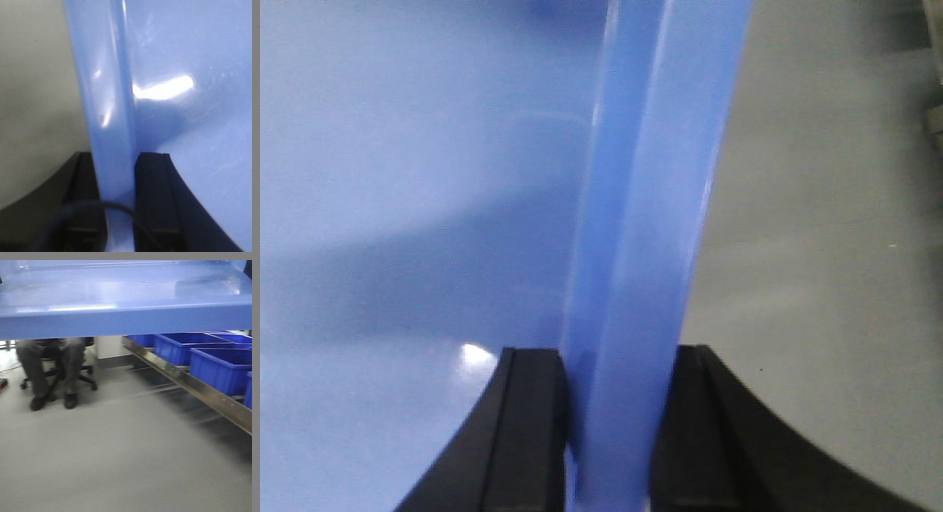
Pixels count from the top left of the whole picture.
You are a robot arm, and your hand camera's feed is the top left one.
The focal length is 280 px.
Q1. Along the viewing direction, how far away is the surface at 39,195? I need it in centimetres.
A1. I'd say 7.9 cm.

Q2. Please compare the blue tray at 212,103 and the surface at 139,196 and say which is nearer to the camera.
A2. The closer one is the surface at 139,196.

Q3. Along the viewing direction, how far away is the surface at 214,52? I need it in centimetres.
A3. 12.1 cm.

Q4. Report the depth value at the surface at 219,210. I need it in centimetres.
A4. Estimated at 14.8 cm.

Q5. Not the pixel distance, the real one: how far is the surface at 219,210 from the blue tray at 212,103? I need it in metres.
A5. Just about 0.058 m.

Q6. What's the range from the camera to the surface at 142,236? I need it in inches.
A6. The surface at 142,236 sits about 2.9 in away.

